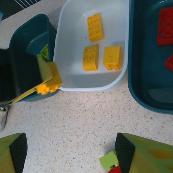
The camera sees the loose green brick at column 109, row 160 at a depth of 0.242 metres.
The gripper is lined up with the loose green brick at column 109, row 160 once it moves 0.067 metres to the right and 0.148 metres down.
